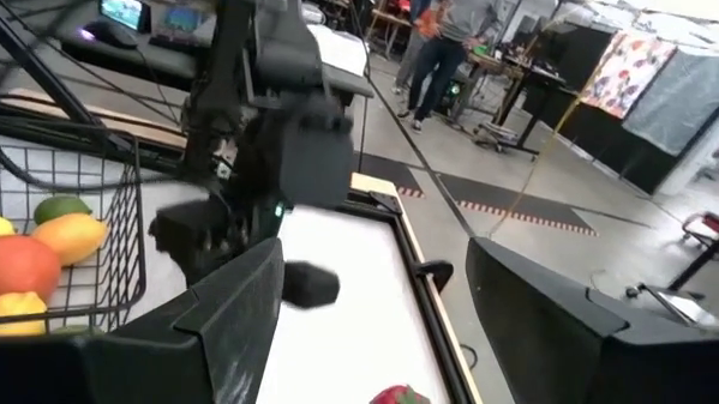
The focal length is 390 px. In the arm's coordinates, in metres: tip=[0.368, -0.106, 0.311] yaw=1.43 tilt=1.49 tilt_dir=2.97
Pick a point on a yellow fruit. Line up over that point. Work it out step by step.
Yellow fruit: pixel (72, 234)
Spot straight below the gripper: below the image
Error right in the image ≈ -0.223 m
Error up in the image ≈ 0.254 m
Image right, in the arm's axes = (cos(yaw), sin(yaw)) = (cos(1.43), sin(1.43)) = (0.140, 0.990)
Image up, in the arm's axes = (-sin(yaw), cos(yaw)) = (-0.990, 0.140)
Move = error right · image right + error up · image up = -0.223 · (0.140, 0.990) + 0.254 · (-0.990, 0.140) = (-0.283, -0.185) m
Goal = tip + move = (0.368, -0.106) + (-0.283, -0.185) = (0.085, -0.291) m
Length of the move = √((-0.283)² + (-0.185)²) = 0.338 m
Lined up before the move (within 0.02 m)? 0.338 ≥ 0.02, so no
